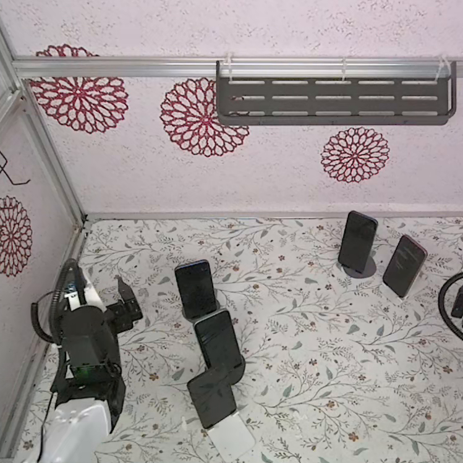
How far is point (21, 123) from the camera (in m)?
1.026
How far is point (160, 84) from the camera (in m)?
0.999
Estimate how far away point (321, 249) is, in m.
1.167
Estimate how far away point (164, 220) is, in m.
1.237
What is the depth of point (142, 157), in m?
1.141
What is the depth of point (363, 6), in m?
0.876
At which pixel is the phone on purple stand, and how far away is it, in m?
(195, 292), 0.946 m
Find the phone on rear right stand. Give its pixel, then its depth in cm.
(408, 255), 98.5 cm
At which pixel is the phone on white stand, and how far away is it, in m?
(214, 398), 0.949 m
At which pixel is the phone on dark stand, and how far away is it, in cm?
(219, 327), 83.4 cm
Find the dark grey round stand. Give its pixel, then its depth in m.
(232, 368), 0.918 m
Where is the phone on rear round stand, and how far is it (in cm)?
(358, 233), 103.1 cm
